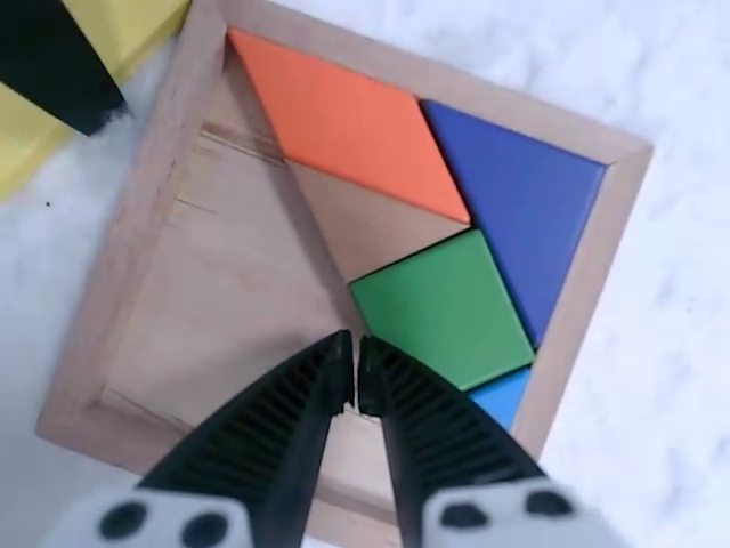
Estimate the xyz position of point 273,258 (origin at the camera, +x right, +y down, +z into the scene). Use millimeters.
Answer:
(-22, -2, 135)

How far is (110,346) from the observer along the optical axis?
134mm

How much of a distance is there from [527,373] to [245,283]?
0.075 meters

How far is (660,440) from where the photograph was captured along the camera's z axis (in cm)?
13.8

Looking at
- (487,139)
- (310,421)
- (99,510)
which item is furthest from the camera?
(487,139)

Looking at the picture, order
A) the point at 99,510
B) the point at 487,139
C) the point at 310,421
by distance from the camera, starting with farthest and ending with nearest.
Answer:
the point at 487,139, the point at 310,421, the point at 99,510

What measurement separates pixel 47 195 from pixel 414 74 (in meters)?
0.100

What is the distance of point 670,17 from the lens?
134 mm

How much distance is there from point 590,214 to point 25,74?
0.412 feet

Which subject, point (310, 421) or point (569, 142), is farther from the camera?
point (569, 142)

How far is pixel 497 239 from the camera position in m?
0.127

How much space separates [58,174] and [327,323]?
8.1cm

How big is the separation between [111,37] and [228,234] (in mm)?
56

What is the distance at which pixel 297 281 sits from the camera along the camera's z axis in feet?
0.442

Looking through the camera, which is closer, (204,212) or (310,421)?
(310,421)

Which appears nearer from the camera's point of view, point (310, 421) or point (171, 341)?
point (310, 421)

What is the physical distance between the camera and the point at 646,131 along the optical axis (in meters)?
0.135

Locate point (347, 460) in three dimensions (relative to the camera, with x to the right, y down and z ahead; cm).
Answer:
(-0.3, 5.1, 13.7)

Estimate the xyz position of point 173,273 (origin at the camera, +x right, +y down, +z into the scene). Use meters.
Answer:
(-0.048, 0.002, 0.135)

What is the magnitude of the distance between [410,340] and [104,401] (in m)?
0.081

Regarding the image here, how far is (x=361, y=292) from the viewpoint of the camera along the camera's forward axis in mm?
129

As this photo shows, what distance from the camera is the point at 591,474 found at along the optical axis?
138mm

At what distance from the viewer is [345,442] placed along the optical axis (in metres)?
0.136
